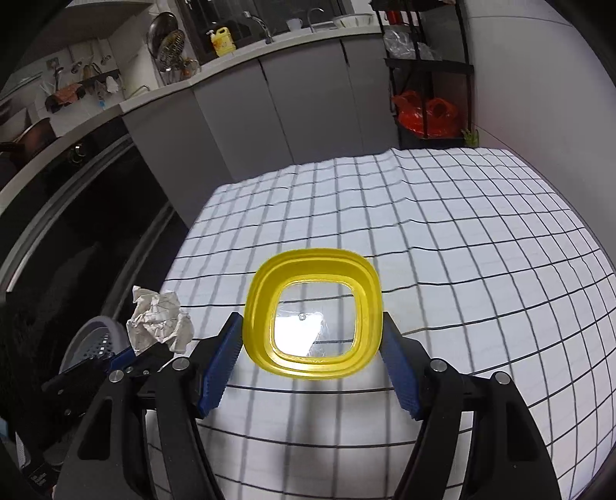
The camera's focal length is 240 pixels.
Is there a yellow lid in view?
Yep
